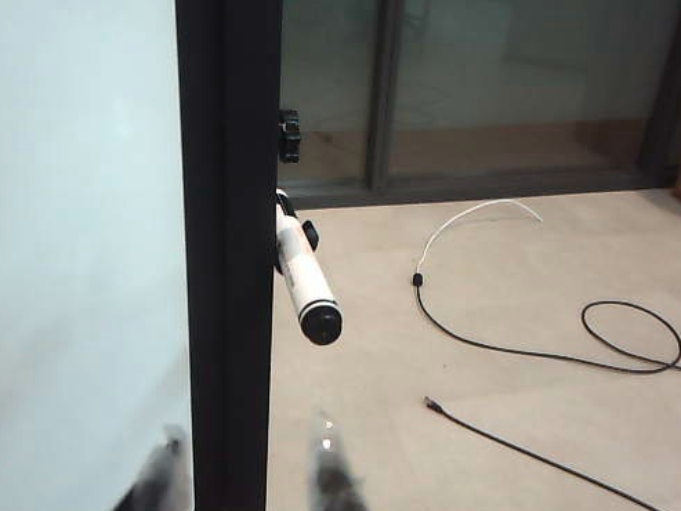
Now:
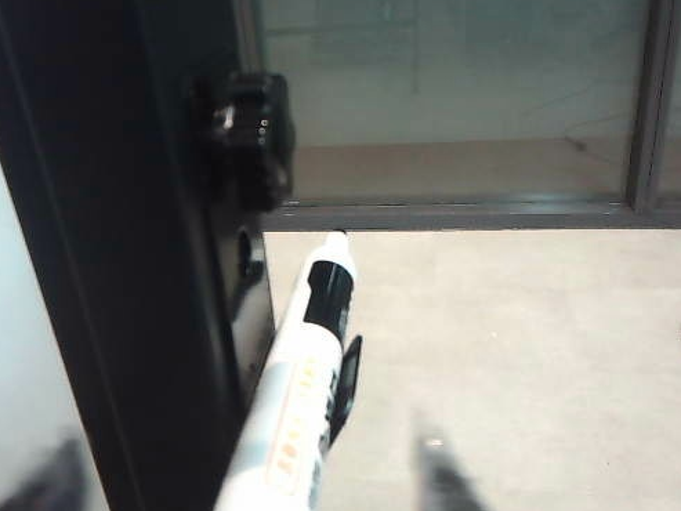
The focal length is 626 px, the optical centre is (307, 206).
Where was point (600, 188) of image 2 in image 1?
[344, 173]
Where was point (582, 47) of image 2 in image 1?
[328, 54]
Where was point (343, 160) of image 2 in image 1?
hidden
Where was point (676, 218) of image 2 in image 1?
[401, 195]
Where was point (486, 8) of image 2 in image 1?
hidden
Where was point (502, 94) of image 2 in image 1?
hidden
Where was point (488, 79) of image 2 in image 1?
hidden
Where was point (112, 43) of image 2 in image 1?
[267, 103]
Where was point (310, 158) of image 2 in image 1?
hidden
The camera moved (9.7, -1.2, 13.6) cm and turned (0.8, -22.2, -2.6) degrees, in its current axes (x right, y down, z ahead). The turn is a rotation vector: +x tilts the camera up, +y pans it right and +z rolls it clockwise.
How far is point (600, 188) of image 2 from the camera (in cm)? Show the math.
Match in image 1: (344, 173)
Lens distortion: small
With the camera's turn undone = (344, 173) rotated by (-0.8, 22.2, 2.6) degrees = (608, 187)
Shift in x = 608 - 600 = 8 px, too small to triangulate
Depth ≈ 173.2 cm
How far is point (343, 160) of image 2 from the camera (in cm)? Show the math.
Match in image 1: hidden, so can't triangulate
Depth ≈ 181.1 cm
